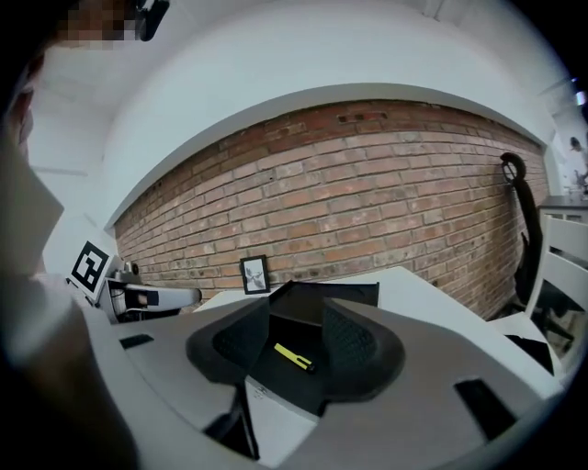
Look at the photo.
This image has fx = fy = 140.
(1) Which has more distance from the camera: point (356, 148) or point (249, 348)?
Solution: point (356, 148)
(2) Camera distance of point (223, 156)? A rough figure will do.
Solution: ~0.55 m
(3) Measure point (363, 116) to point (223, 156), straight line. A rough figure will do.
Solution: ~0.64 m
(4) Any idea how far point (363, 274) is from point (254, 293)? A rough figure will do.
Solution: ~0.43 m
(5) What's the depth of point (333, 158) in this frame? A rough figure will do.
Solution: ~0.48 m
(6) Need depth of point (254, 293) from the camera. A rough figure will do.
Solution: ~0.52 m
